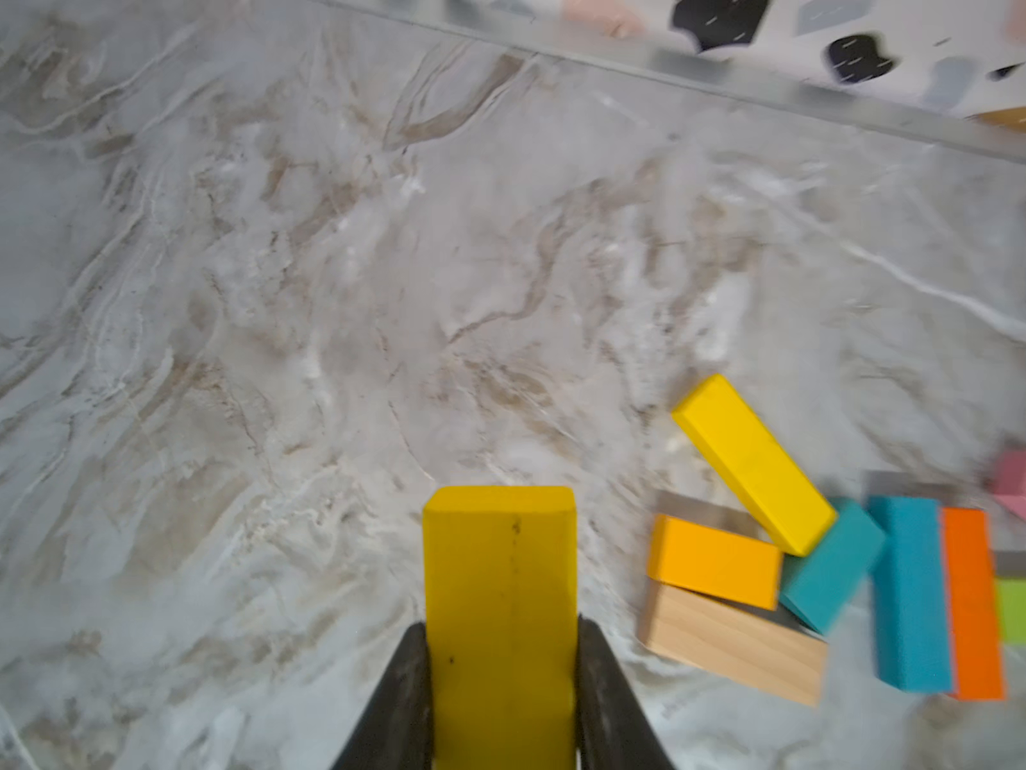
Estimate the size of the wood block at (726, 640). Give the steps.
Real size ≈ 9.5 cm
Opposite edges: (642, 611), (822, 675)
Size in pixels = √((822 - 642)² + (675 - 611)²) = 191 px
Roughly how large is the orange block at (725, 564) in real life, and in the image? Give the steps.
Real size ≈ 6.6 cm
Opposite edges: (651, 545), (778, 579)
Size in pixels = √((778 - 651)² + (579 - 545)²) = 131 px
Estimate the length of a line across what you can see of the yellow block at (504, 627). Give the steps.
Real size ≈ 2.7 cm
Opposite edges: (426, 629), (576, 627)
Size in pixels = √((576 - 426)² + (629 - 627)²) = 150 px
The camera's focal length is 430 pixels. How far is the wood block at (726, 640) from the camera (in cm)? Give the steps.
Distance from the camera = focal length × real size / size in pixels = 430 × 9.5 / 191 = 21.4 cm
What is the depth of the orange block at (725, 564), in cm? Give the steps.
Distance from the camera = focal length × real size / size in pixels = 430 × 6.6 / 131 = 21.7 cm
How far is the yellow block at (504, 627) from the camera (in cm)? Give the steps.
Distance from the camera = focal length × real size / size in pixels = 430 × 2.7 / 150 = 7.7 cm
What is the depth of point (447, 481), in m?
0.22
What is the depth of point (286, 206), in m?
0.23
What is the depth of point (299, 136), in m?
0.23
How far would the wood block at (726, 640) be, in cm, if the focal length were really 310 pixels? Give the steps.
Distance from the camera = focal length × real size / size in pixels = 310 × 9.5 / 191 = 15.4 cm
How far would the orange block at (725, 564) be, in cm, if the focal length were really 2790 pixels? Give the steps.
Distance from the camera = focal length × real size / size in pixels = 2790 × 6.6 / 131 = 140.6 cm
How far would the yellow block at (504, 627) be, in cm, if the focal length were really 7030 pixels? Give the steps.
Distance from the camera = focal length × real size / size in pixels = 7030 × 2.7 / 150 = 126.5 cm
